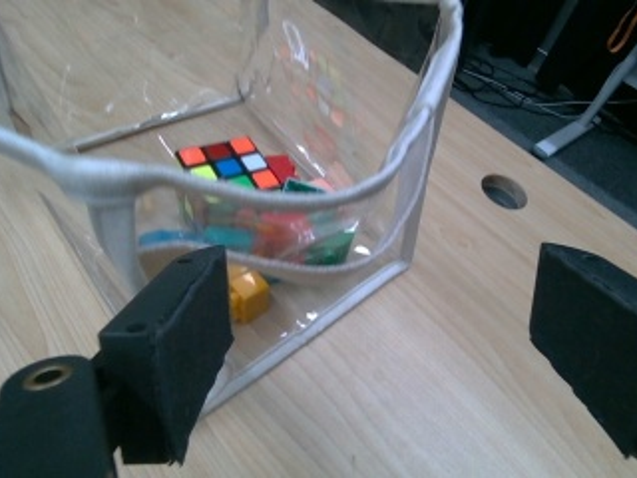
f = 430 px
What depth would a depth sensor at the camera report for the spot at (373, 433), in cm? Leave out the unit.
26.2
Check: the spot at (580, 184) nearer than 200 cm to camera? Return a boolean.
True
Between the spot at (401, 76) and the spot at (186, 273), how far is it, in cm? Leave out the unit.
50.8
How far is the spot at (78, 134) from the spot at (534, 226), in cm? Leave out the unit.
41.7
